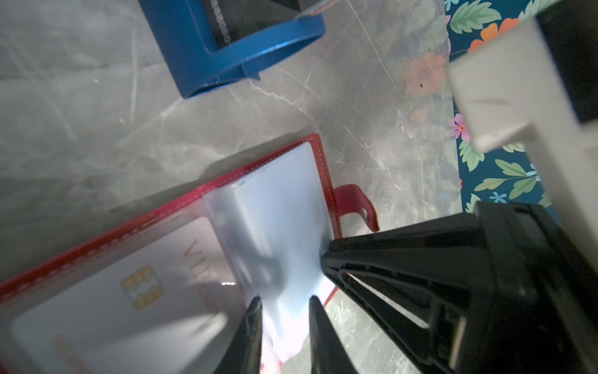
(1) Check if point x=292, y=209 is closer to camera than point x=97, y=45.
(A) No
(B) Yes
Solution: (A) No
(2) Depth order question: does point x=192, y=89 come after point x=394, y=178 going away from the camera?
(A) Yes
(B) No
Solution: (B) No
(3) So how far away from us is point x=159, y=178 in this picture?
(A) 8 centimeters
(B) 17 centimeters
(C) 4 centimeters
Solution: (A) 8 centimeters
